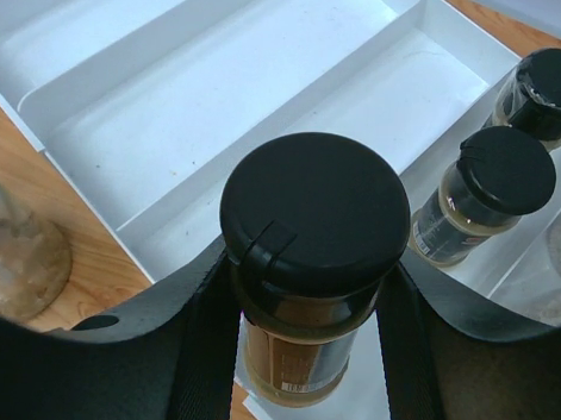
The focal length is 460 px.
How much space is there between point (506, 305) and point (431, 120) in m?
0.130

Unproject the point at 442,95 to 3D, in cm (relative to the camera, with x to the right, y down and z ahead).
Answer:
(11.6, -8.2, 31.9)

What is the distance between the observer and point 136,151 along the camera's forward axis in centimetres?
30.1

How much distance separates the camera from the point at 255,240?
9.2 cm

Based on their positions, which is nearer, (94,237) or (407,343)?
(407,343)

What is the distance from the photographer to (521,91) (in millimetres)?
202

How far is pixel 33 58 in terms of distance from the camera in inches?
12.96

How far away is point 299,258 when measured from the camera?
0.089m

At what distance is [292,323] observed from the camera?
0.104m

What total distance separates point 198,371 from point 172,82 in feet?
0.870

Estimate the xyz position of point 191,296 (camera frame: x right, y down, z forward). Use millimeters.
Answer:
(-17, 17, 94)

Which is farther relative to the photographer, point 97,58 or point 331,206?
point 97,58

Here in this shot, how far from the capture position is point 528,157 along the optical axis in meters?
0.185

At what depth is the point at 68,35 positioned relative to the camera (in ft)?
1.107

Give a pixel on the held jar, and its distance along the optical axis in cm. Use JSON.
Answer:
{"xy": [312, 210], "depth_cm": 9.5}

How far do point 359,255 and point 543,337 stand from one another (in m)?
0.049

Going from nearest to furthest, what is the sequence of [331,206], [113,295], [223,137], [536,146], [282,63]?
[331,206], [536,146], [113,295], [223,137], [282,63]

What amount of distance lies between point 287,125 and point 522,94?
0.490ft
